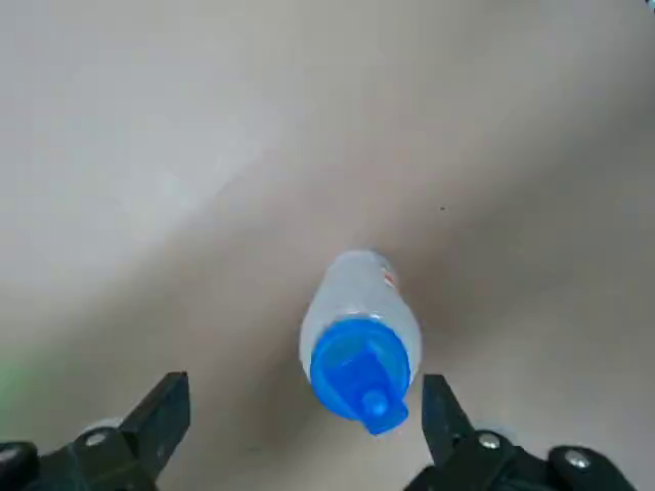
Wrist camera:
**What distance lies between the blue cap and the tips of the gripper, in cm? Roughly is fine. Answer in JSON.**
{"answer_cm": 7}

